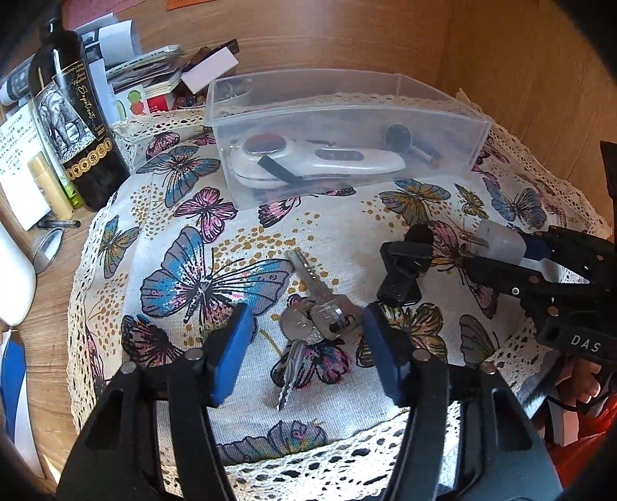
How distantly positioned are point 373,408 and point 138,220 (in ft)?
0.69

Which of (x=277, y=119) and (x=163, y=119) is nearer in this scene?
(x=277, y=119)

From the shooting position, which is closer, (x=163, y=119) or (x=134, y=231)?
(x=134, y=231)

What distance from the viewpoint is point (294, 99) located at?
27.4cm

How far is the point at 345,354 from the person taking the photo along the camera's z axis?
0.356ft

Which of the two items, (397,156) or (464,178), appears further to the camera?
(464,178)

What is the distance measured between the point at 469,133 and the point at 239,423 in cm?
28.0

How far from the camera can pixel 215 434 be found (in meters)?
0.08

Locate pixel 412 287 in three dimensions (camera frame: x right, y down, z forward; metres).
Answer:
(0.060, 0.023, 0.128)

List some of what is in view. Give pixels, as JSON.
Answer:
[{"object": "dark wine bottle", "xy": [73, 127]}, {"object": "clear plastic box", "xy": [435, 102]}, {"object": "small gold tube", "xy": [49, 185]}]

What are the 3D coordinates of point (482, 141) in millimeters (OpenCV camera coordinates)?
(181, -112, 179)

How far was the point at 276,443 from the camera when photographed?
7.8cm

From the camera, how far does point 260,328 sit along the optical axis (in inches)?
4.56

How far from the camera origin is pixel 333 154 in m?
0.16

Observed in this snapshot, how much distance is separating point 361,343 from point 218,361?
7.2 centimetres

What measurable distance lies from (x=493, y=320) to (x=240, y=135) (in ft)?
0.64

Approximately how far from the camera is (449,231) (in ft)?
0.54

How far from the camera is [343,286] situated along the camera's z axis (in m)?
0.13
